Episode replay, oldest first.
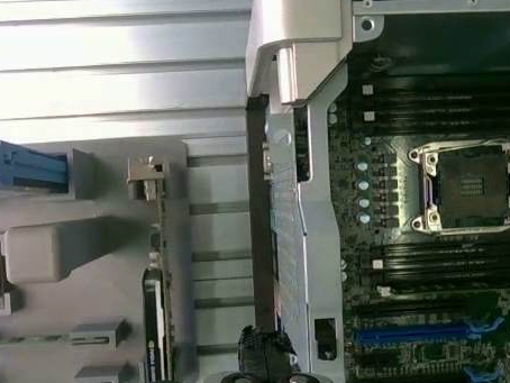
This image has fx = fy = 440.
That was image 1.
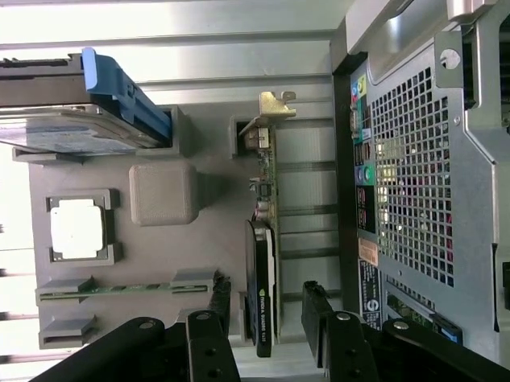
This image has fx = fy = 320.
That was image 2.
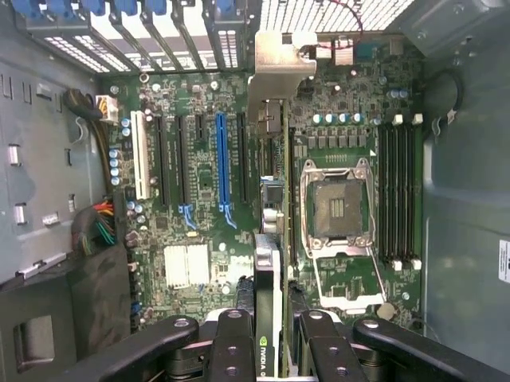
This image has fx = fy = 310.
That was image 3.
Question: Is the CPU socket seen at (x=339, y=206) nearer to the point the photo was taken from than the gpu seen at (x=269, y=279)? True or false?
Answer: False

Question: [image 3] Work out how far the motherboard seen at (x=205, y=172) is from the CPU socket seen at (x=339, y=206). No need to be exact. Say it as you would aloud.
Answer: Fourteen centimetres

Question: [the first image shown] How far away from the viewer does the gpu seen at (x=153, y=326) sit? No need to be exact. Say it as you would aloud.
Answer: Twenty-eight centimetres

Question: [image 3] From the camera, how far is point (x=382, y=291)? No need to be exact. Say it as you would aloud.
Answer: Twenty-nine centimetres

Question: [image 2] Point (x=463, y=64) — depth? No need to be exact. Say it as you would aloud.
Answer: Fourteen centimetres

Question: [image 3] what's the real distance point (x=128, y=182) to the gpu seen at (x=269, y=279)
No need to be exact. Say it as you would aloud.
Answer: Twenty-four centimetres

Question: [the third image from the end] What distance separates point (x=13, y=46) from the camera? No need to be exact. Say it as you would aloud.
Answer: Thirty-six centimetres

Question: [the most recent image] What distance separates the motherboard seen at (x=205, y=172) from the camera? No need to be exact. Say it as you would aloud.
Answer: Thirty-two centimetres

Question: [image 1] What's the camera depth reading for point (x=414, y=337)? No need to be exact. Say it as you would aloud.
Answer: Thirty-six centimetres

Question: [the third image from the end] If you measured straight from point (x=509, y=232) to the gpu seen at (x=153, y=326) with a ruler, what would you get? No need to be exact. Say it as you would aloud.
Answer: Twenty-nine centimetres

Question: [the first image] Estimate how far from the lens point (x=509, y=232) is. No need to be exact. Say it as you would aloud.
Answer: Thirty-six centimetres

